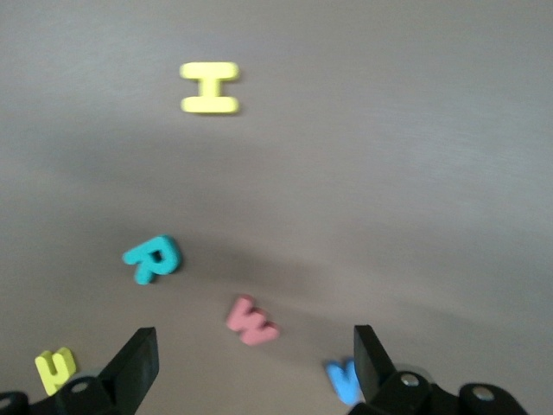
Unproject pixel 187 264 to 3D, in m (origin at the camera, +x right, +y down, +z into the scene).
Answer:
(-0.064, 0.039, 0.235)

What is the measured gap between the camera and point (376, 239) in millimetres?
223

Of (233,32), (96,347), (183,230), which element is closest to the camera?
(233,32)

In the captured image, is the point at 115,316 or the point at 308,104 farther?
the point at 115,316

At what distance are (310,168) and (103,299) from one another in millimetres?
178

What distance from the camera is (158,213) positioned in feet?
0.755

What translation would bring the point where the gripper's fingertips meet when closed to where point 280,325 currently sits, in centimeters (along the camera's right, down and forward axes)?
(1.2, 2.3, 7.4)

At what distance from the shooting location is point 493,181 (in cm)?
21.1

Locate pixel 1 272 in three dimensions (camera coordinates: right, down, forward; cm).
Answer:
(-20.6, 4.8, 24.7)

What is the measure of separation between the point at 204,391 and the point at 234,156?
0.583ft

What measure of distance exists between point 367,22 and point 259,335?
0.214m

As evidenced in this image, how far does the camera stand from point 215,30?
8.17 inches

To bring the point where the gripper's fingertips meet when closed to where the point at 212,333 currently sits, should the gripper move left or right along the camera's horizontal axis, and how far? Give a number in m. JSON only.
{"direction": "left", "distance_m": 0.037}

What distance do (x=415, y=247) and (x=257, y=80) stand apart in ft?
0.490

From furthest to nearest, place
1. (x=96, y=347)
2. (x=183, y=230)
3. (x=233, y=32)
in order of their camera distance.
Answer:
1. (x=96, y=347)
2. (x=183, y=230)
3. (x=233, y=32)

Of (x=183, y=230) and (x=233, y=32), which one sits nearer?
(x=233, y=32)

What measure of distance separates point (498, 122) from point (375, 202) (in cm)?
8.9

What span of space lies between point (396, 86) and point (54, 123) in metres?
0.226

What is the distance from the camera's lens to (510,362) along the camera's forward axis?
0.230m

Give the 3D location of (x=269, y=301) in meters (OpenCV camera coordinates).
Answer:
(-0.007, 0.065, 0.235)

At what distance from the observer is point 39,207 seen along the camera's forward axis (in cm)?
23.5

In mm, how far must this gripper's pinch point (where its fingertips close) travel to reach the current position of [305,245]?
78

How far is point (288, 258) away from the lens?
0.752 feet

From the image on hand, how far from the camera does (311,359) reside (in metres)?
0.241

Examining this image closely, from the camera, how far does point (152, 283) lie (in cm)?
23.9

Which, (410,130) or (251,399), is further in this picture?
(251,399)

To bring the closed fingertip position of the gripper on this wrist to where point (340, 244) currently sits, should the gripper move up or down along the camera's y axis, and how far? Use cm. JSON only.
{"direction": "up", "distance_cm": 3.6}
